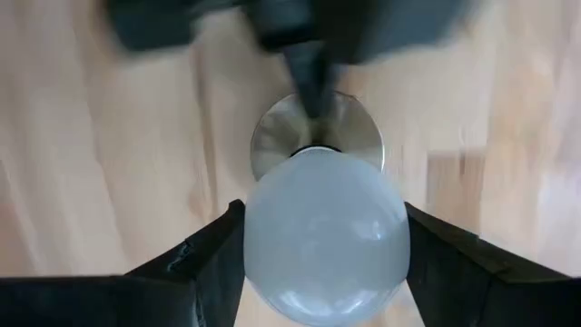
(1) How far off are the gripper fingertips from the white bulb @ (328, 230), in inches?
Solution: approx. 0.9 in
